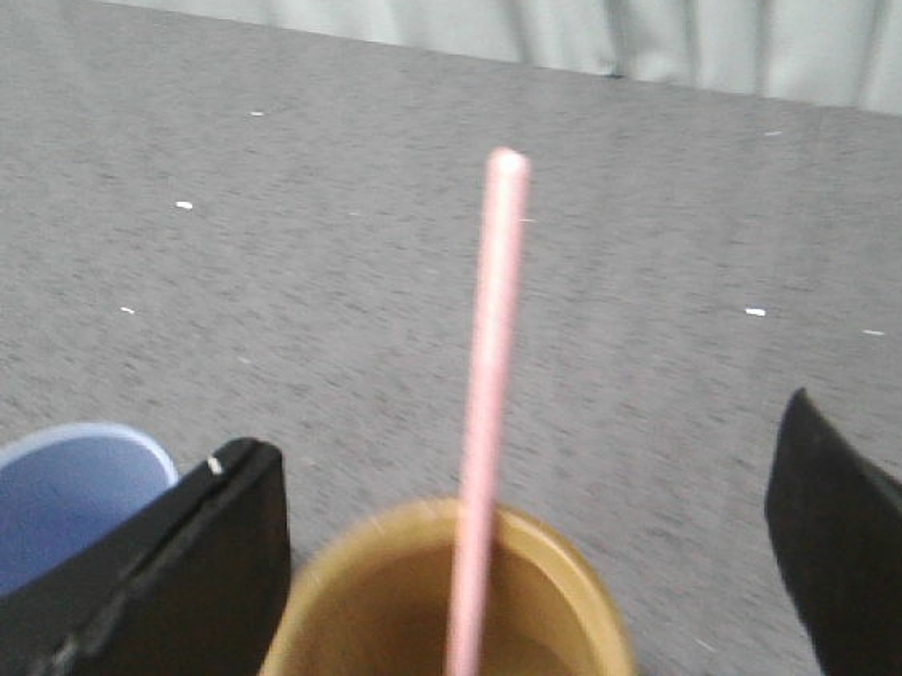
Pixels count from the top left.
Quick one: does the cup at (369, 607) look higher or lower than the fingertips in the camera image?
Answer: lower
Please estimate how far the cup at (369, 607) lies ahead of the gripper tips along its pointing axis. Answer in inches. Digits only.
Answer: 2.5
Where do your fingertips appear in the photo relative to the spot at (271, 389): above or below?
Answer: below
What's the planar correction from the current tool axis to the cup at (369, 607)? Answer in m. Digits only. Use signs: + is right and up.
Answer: [-0.039, -0.082]
